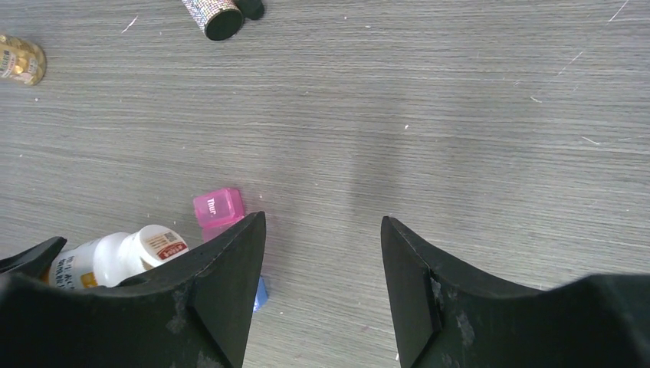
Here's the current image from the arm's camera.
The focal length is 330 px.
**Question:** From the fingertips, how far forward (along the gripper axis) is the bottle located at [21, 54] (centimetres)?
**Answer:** 25.8

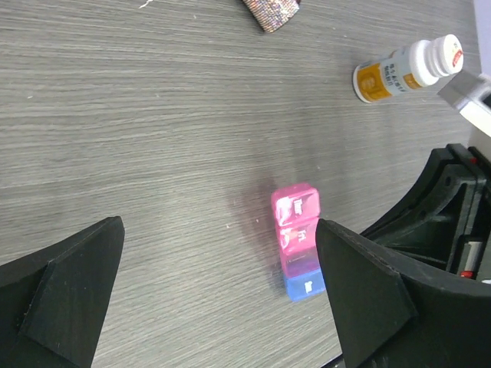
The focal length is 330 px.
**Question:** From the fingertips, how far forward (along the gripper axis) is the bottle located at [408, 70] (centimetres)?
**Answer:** 24.2

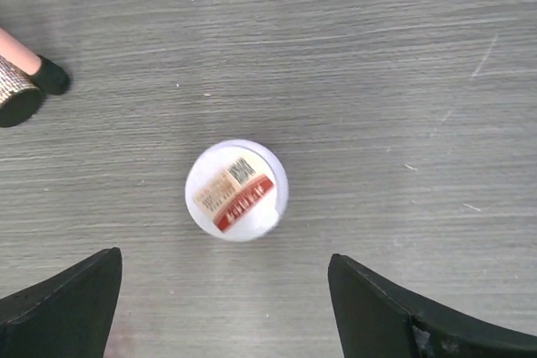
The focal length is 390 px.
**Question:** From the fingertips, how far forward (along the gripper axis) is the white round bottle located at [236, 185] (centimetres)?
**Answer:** 3.2

